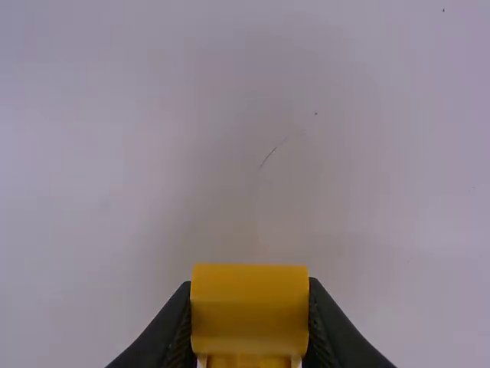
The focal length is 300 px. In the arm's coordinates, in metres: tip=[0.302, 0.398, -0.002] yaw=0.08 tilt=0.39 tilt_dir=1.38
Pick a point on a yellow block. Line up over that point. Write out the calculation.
Yellow block: pixel (250, 309)
Where the gripper would land: (248, 297)
Gap right in the picture ≈ -0.001 m
Gap up in the picture ≈ 0.003 m
Picture right, in the arm's axes = (cos(yaw), sin(yaw)) = (cos(0.08), sin(0.08)) = (0.997, 0.080)
Picture up, in the arm's axes = (-sin(yaw), cos(yaw)) = (-0.080, 0.997)
Move = gap right × picture right + gap up × picture up = -0.001 × (0.997, 0.080) + 0.003 × (-0.080, 0.997) = (-0.001, 0.003) m
Target = tip + move = (0.302, 0.398) + (-0.001, 0.003) = (0.301, 0.401) m
Length of the move = √((-0.001)² + 0.003²) = 0.003 m
Lined up to begin with (within 0.02 m)? 0.003 < 0.02, so yes
